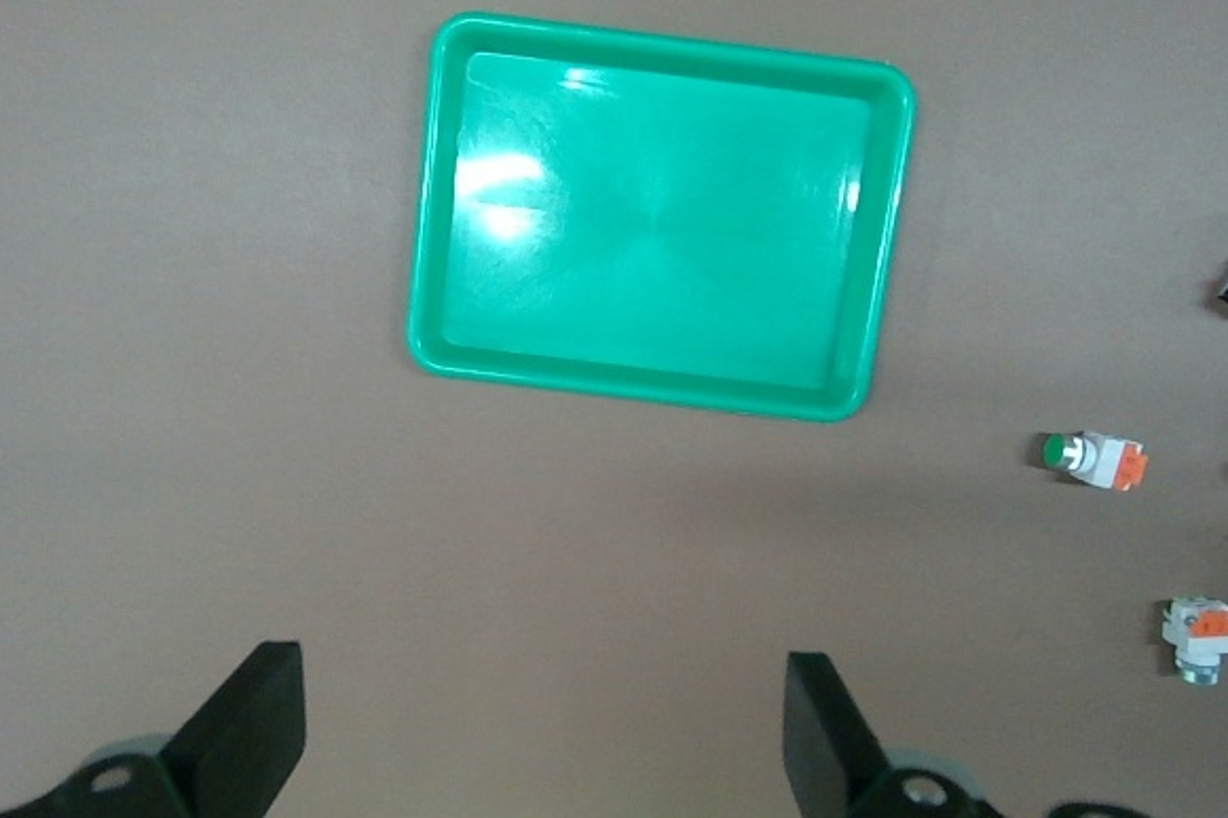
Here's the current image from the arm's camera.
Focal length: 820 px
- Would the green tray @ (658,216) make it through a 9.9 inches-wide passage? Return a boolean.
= False
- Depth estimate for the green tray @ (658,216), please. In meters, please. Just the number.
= 0.603
